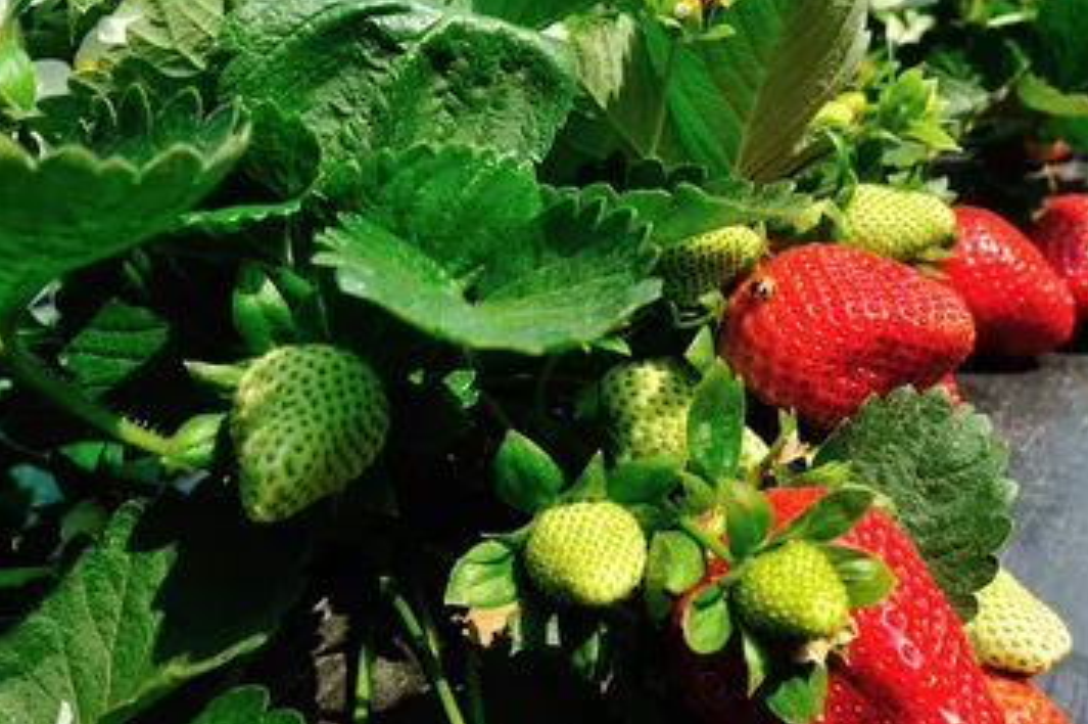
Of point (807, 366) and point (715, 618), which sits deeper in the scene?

point (807, 366)

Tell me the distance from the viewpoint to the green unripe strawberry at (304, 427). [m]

approx. 0.210m

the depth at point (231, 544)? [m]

approx. 0.231m

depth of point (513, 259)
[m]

approx. 0.233m

